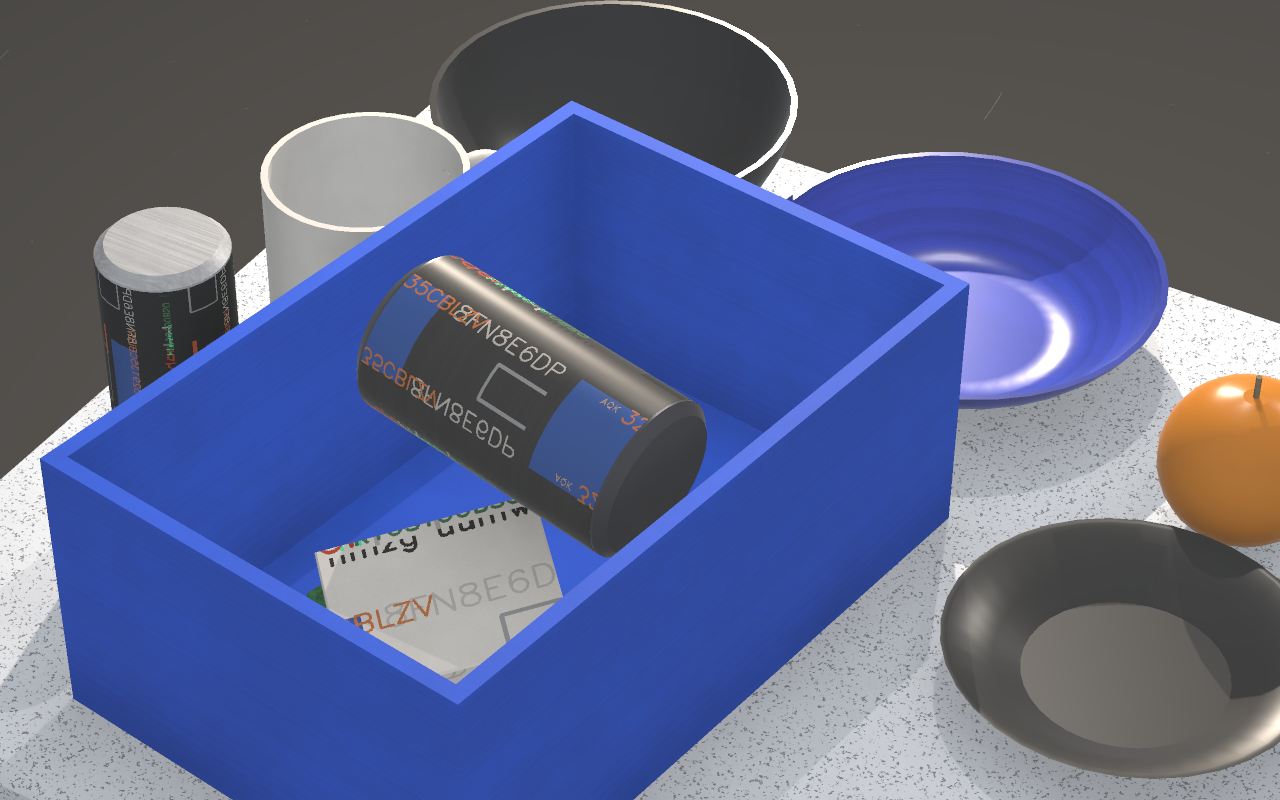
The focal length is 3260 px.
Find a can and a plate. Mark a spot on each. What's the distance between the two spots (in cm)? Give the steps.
Can: at (530, 403), depth ≈ 117.8 cm
Plate: at (1120, 647), depth ≈ 127.0 cm
Gap in the image plane ≈ 24.6 cm
Depth gap = 127.0 - 117.8 = 9.2 cm
Total distance = √(gap in the image plane² + depth gap²) = √(24.6² + 9.2²) = 26.3 cm
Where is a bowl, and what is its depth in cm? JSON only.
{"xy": [1019, 262], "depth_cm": 146.2}
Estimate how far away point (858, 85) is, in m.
2.86
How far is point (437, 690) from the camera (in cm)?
108.2
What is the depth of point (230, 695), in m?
1.17
